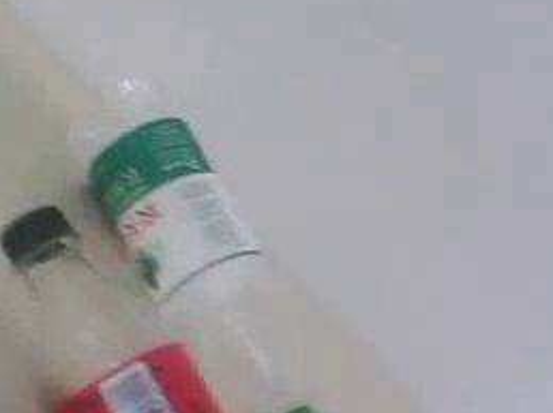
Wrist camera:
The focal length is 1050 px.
- sensor-to-red-labelled bottle at (125, 379) distance: 434mm
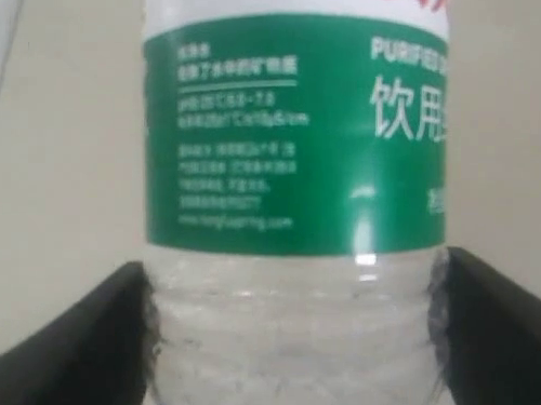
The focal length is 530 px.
- sensor-to-point at (28, 153) distance: 420mm
